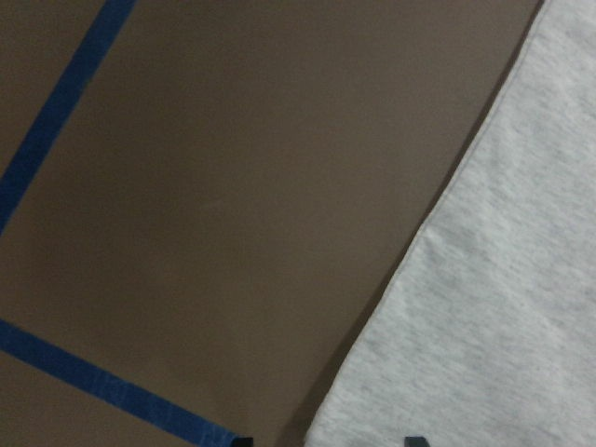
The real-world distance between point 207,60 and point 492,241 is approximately 13.2 cm.
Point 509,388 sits 17.0 cm from the camera.
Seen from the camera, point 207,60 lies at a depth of 16.7 cm.
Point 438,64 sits 17.3 cm from the camera.
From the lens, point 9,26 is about 16.1 cm away.
